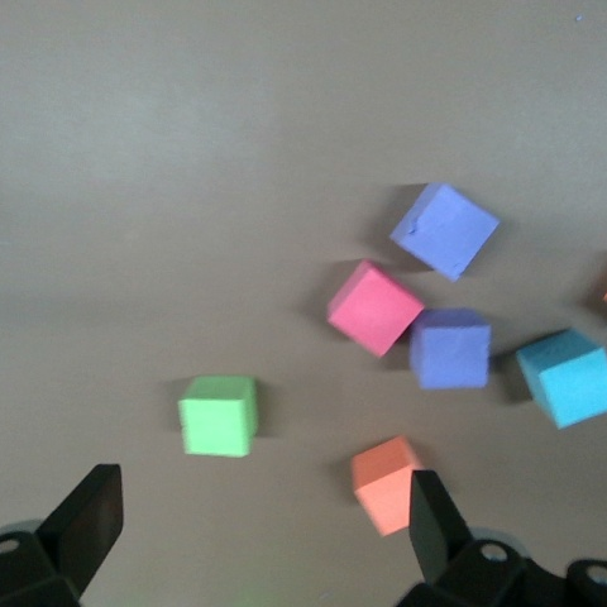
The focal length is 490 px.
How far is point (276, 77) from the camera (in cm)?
44.4
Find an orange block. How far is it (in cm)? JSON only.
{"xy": [382, 468], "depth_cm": 49.7}
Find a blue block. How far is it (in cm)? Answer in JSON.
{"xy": [443, 230], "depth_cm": 41.6}
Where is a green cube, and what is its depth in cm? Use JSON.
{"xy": [219, 404], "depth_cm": 47.2}
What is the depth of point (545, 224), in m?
0.466
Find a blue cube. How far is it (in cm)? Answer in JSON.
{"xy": [449, 354], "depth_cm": 44.1}
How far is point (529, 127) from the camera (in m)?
0.444
